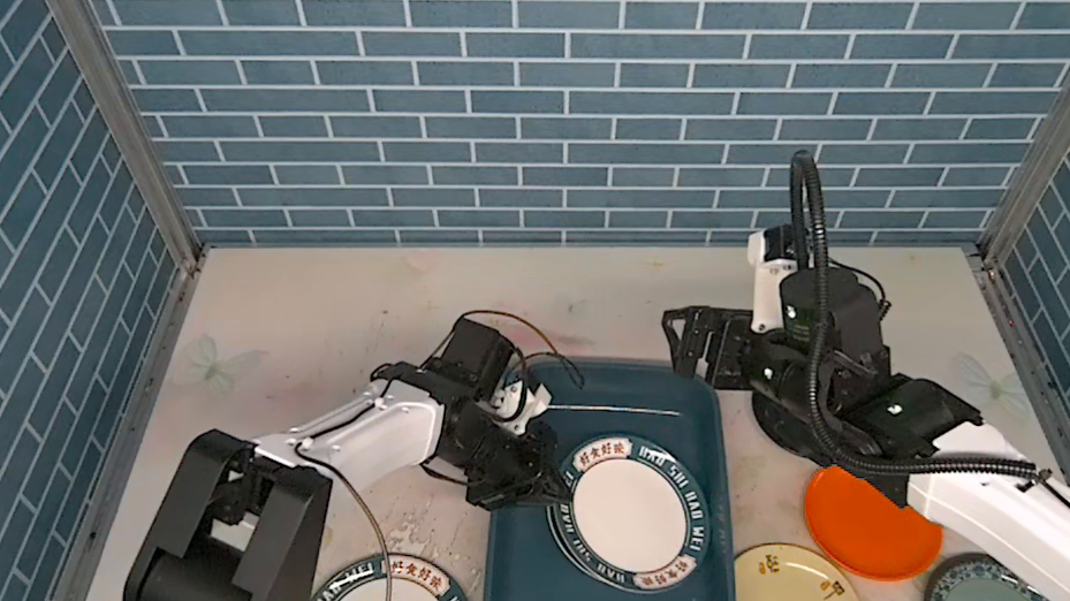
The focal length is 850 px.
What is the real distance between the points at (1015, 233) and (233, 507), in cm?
115.3
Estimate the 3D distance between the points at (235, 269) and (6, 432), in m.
0.429
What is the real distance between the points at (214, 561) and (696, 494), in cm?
58.0
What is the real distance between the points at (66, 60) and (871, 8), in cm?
95.1
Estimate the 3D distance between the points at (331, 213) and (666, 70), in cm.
53.5
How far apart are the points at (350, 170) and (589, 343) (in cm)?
41.2
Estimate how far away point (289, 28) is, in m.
1.018
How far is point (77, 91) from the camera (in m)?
1.022
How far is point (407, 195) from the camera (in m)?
1.226
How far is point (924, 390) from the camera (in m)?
0.605
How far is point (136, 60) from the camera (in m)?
1.054
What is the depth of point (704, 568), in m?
0.907
